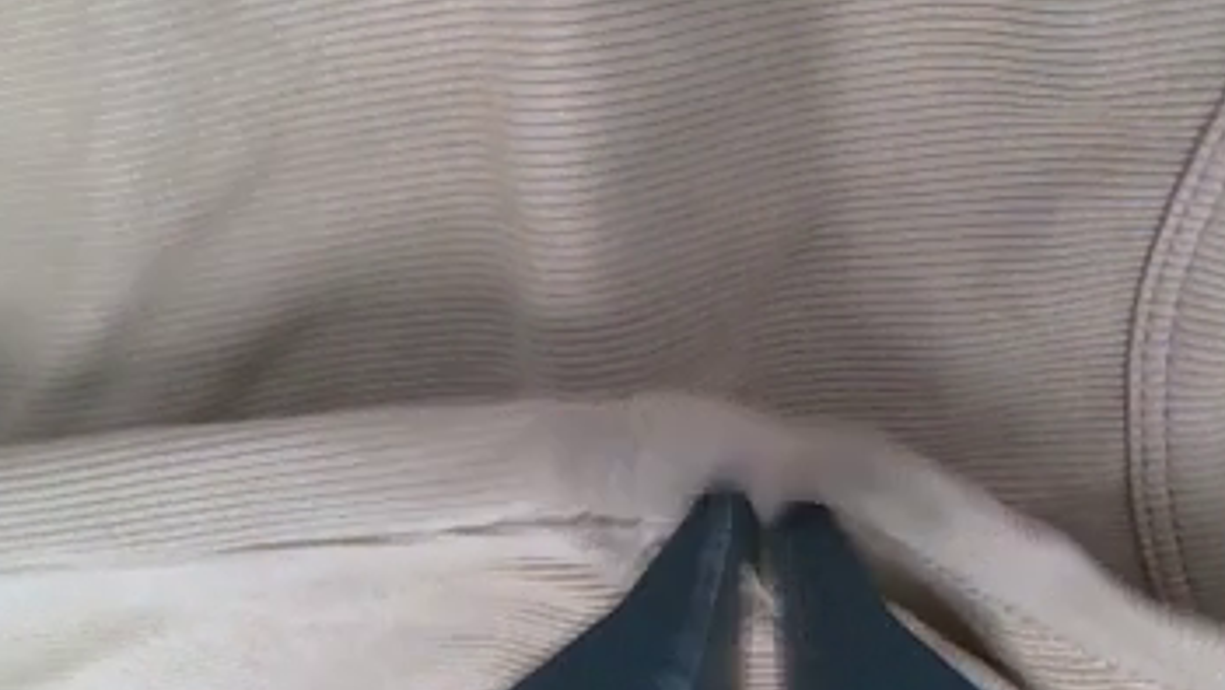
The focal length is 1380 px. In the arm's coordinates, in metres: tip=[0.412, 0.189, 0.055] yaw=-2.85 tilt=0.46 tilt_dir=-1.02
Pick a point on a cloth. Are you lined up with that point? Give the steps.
Cloth: pixel (1205, 29)
Going straight down, the gripper lands at: (783, 412)
Offset right in the picture ~ 0.049 m
Offset up in the picture ~ 0.048 m
Picture right, in the arm's axes = (cos(yaw), sin(yaw)) = (cos(-2.85), sin(-2.85)) = (-0.958, -0.287)
Picture up, in the arm's axes = (-sin(yaw), cos(yaw)) = (0.287, -0.958)
Move = offset right * picture right + offset up * picture up = 0.049 * (-0.958, -0.287) + 0.048 * (0.287, -0.958) = (-0.033, -0.060) m
Goal = tip + move = (0.412, 0.189) + (-0.033, -0.060) = (0.379, 0.129) m
Distance to move = sqrt((-0.033)**2 + (-0.060)**2) = 0.068 m
Lined up (within 0.02 m)? 0.068 >= 0.02, so no
